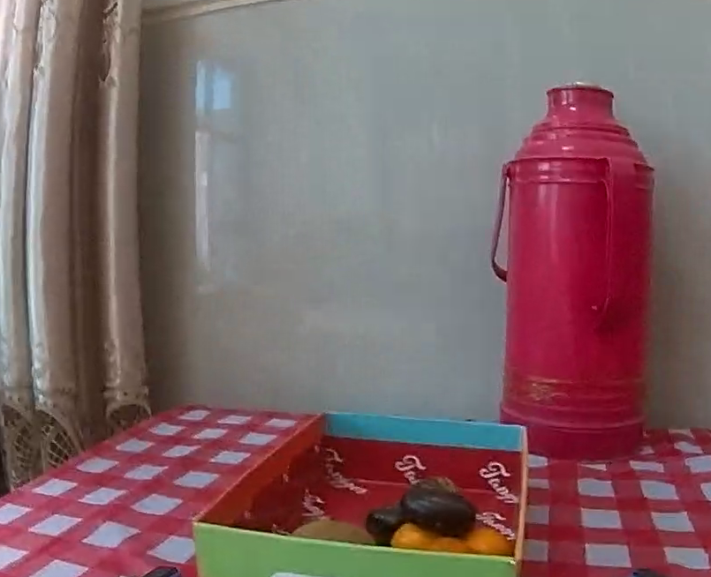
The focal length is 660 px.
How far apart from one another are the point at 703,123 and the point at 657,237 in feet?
0.501

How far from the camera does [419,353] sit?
0.783m

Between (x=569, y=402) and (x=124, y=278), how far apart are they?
558 mm

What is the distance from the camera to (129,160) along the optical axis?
31.99 inches

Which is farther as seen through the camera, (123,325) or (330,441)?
(123,325)

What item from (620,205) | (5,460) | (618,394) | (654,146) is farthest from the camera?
(5,460)

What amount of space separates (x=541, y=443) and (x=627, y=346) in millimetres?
125

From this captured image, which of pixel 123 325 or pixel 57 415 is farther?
pixel 123 325

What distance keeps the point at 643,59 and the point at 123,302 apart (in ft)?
2.307

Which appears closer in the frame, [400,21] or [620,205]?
[620,205]

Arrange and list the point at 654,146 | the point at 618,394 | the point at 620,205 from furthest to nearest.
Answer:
the point at 654,146 > the point at 618,394 > the point at 620,205

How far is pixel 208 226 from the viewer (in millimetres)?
856

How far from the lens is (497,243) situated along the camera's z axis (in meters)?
0.715

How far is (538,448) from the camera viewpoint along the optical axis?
60.0 cm

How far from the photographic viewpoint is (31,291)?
2.440 feet

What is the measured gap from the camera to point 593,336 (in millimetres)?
578

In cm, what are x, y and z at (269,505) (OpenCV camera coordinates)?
(-5.9, 14.4, 42.4)

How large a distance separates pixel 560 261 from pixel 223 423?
0.411 metres

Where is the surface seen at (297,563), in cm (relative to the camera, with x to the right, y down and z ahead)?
(-3.0, 13.2, 30.0)

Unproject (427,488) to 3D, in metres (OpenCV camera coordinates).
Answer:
(0.042, 0.118, 0.377)

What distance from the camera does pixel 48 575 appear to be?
1.185 ft

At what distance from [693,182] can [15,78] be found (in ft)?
2.752

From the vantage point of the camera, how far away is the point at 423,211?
0.777 meters
